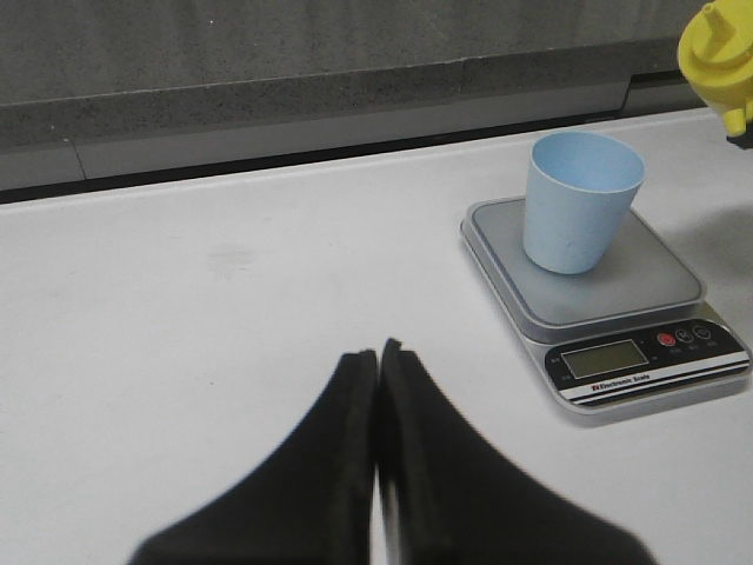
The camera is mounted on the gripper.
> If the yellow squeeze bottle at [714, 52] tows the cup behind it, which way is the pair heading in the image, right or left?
right
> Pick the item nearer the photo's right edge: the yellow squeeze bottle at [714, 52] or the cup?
the yellow squeeze bottle
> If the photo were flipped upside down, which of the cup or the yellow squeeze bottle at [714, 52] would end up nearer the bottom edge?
the yellow squeeze bottle
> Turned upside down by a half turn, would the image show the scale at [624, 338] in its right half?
no
